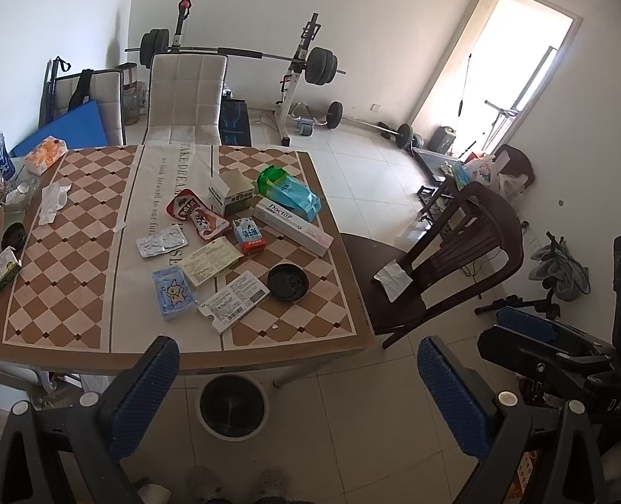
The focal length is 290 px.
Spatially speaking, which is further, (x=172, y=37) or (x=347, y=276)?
(x=172, y=37)

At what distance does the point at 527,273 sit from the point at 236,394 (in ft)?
7.210

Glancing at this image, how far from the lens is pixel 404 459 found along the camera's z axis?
1.078 m

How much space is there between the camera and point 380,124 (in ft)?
9.887

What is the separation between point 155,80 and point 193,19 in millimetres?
1107

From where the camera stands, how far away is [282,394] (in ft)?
3.763

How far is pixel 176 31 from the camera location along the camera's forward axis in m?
1.499

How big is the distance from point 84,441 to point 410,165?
10.402 ft

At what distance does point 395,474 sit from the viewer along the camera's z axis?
40.17 inches

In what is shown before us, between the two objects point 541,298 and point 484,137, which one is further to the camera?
point 484,137

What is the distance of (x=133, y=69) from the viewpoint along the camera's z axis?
164.4 cm

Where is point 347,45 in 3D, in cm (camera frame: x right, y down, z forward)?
(37.5, -192.9, 216.2)

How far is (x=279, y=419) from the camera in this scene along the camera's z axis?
1074 millimetres

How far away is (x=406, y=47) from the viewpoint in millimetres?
2233

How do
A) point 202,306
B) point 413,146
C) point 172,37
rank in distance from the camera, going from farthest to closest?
point 413,146, point 172,37, point 202,306

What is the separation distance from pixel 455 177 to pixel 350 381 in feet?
5.425

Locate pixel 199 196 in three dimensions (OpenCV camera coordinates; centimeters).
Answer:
(-29.8, -15.2, 72.7)

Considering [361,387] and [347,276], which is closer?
[347,276]

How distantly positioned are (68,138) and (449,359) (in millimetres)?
1374

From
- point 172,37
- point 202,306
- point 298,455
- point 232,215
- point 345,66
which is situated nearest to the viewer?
point 202,306

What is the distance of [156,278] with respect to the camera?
50.9 cm

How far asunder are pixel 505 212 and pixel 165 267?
1097 mm

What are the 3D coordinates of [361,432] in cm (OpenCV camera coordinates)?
(24.4, 83.2, 112.7)
